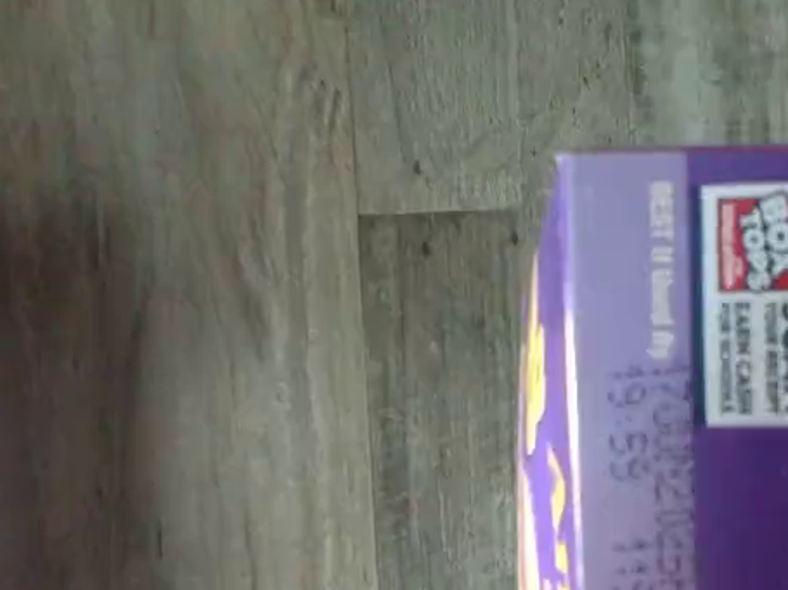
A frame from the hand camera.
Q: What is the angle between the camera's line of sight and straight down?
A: 5 deg
